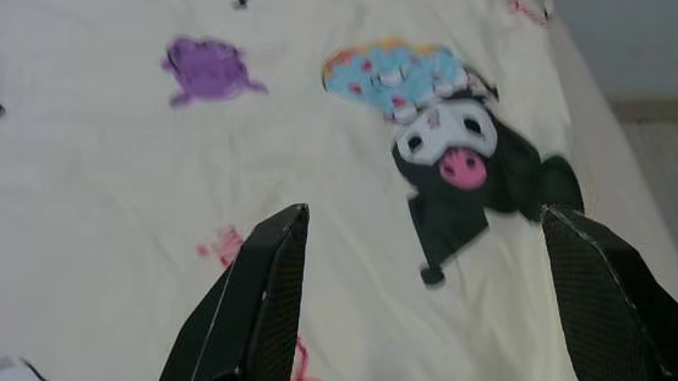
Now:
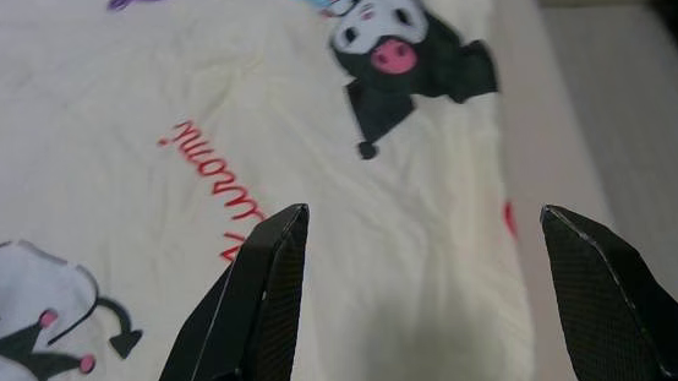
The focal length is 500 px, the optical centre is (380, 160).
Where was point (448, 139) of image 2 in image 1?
[526, 267]
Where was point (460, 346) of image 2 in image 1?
out of view
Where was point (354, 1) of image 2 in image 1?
[419, 108]
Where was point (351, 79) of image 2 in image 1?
[415, 191]
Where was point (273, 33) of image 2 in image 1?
[333, 138]
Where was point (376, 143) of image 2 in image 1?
[442, 269]
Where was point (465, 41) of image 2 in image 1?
[541, 154]
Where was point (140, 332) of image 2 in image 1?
out of view
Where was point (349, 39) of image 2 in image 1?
[413, 148]
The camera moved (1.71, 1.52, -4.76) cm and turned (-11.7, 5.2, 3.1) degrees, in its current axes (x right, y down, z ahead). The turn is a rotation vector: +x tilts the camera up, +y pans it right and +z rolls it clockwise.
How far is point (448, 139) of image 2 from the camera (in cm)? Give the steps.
In image 1: (526, 267)
Lens distortion: small
Without the rotation = (526, 267) rotated by (11.7, -5.2, -3.1) degrees = (478, 156)
Disparity in x = 478 - 448 = 30 px
Pixels from centre = 478 - 380 = 98 px
Depth = (focal length · move right - pixels from centre · move ahead) / disparity = (500 · 1.71 - 98 · (-4.76)) / 30 = (855 - (-466.48)) / 30 = 1321.48 / 30 = 44.0 cm
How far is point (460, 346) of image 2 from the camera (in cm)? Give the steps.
In image 1: out of view, so can't triangulate
Depth ≈ 34.9 cm
